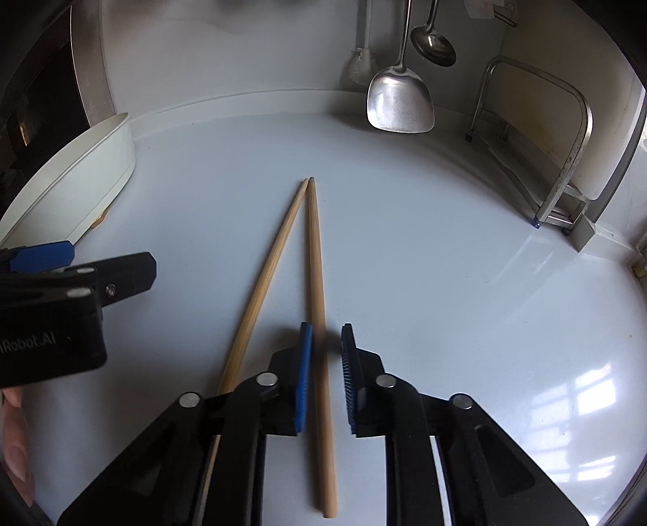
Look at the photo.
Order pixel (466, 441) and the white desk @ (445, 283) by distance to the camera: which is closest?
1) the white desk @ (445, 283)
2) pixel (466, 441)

2

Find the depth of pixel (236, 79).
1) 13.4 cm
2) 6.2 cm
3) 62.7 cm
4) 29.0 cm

4

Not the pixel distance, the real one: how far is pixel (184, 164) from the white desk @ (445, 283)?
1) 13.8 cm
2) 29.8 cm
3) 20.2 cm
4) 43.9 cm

2

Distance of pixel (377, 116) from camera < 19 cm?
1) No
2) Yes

1

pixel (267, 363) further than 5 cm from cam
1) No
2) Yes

2

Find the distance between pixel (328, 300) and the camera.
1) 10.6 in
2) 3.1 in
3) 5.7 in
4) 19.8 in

3

